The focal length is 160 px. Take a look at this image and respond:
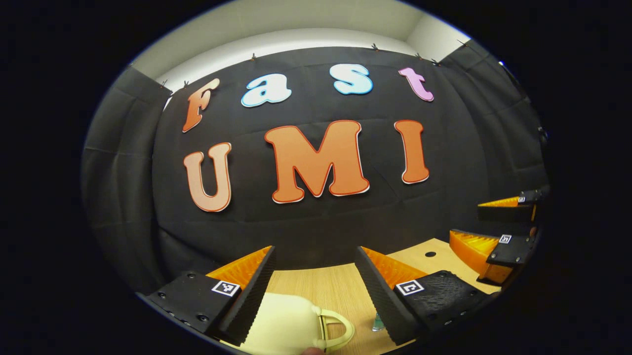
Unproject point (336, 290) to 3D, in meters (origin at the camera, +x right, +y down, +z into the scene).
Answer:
(0.082, 0.488, 0.474)

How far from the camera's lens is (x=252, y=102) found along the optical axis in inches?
23.62

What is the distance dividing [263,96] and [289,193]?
51.0 centimetres

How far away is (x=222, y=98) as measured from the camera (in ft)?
1.999

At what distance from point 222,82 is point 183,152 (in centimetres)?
49.5

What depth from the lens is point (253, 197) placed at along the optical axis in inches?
24.52

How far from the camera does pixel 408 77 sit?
57.2cm

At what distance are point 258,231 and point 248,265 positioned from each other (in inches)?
23.38

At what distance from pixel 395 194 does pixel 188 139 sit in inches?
41.97

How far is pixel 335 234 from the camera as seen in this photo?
646 mm

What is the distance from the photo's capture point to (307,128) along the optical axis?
0.609 metres

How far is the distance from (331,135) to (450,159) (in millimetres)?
668

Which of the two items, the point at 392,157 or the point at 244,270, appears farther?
the point at 392,157

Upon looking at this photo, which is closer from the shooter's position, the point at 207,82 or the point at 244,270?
the point at 244,270

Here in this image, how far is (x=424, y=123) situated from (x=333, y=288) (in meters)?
0.949

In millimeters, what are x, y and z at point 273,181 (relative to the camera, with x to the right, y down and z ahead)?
(-171, 5, 622)

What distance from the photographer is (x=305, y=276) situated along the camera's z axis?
602 mm

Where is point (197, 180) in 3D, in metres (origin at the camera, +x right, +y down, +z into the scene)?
(-0.571, -0.002, 0.611)

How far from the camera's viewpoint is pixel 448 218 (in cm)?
62.9

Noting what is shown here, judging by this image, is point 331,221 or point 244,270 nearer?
point 244,270

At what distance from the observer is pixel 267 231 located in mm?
632
